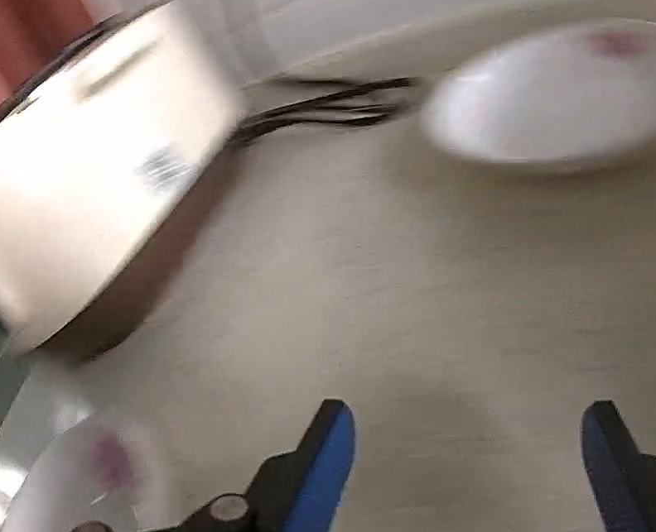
the flowered plate at column 545, row 114 observed depth = 0.260 m
cooker position in the image = column 73, row 197
